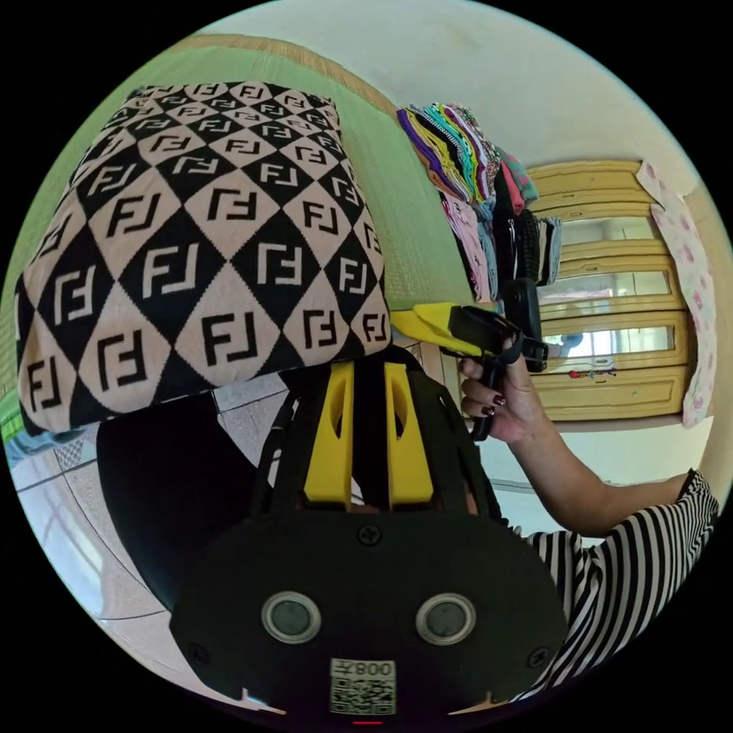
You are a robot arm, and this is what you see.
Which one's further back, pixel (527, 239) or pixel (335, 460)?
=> pixel (527, 239)
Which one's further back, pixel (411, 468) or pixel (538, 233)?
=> pixel (538, 233)
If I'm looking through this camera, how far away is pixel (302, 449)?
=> The depth is 2.9 inches.
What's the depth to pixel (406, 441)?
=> It's 3.1 inches away.
